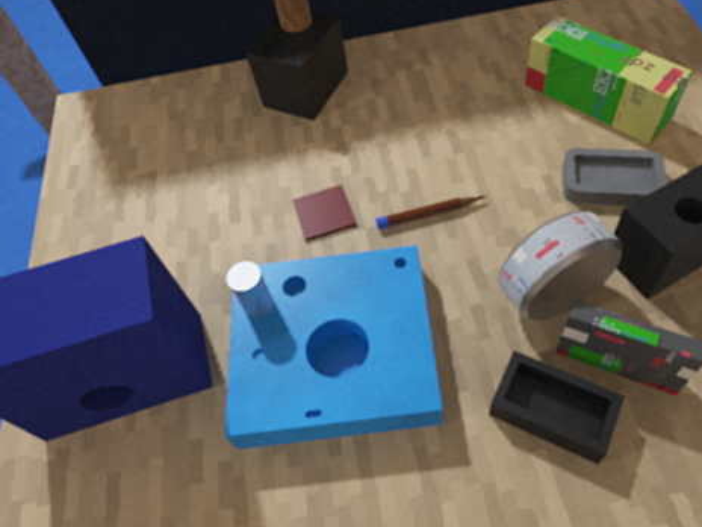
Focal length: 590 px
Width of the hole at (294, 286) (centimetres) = 2
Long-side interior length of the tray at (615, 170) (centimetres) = 7
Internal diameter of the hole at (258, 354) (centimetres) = 1
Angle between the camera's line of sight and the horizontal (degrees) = 56
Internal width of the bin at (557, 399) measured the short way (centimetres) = 3
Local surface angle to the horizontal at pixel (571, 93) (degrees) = 90
